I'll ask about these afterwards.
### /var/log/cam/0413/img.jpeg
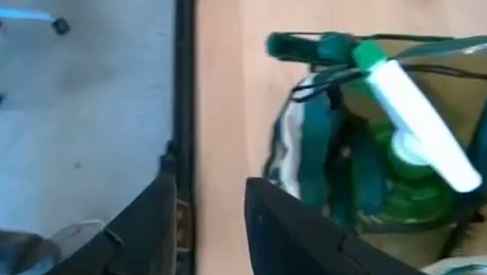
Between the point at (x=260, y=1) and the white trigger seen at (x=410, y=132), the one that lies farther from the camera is the point at (x=260, y=1).
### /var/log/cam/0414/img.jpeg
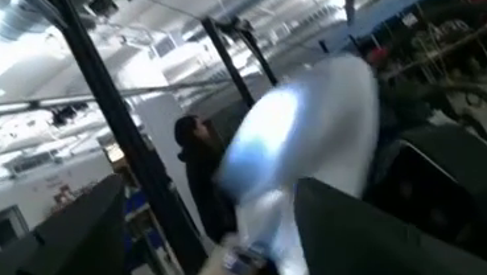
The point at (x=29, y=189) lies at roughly 484.3 centimetres from the camera.
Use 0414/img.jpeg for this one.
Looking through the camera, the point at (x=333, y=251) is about 9.2 centimetres away.
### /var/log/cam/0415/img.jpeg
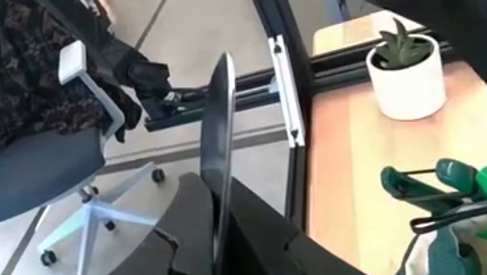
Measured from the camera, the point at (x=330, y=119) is 59.5 centimetres away.
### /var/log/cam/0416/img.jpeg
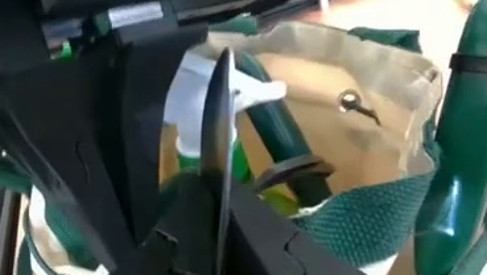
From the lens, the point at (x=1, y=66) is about 11.0 centimetres away.
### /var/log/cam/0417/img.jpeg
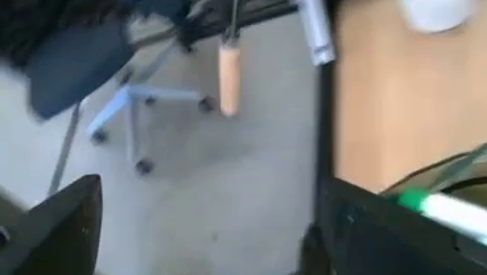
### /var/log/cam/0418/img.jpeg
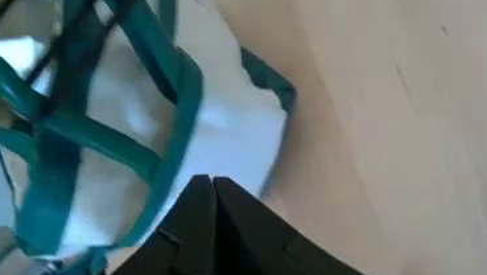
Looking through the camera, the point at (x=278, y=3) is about 25.4 centimetres away.
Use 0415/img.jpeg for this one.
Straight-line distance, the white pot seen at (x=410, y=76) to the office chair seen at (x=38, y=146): 143.2 centimetres.
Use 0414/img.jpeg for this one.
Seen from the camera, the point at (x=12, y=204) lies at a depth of 472.8 centimetres.
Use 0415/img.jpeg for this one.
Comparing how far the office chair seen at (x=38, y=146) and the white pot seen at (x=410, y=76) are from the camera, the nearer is the white pot.
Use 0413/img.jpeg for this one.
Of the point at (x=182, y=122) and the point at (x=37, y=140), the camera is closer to the point at (x=182, y=122).
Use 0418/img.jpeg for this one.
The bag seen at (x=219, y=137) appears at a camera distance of 18.2 centimetres.
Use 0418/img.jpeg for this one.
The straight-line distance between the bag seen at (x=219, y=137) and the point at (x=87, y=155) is 5.5 centimetres.
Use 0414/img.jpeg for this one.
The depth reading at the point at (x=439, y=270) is 6.9 centimetres.
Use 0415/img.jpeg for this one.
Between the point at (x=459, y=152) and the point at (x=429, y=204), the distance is 22.3 centimetres.
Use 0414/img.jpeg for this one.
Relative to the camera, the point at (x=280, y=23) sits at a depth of 519.6 centimetres.
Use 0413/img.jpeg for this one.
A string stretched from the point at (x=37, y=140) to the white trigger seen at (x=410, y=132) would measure 144.3 centimetres.
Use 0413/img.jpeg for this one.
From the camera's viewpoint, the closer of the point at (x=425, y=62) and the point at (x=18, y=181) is the point at (x=425, y=62).
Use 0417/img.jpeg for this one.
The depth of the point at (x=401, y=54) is 56.1 centimetres.
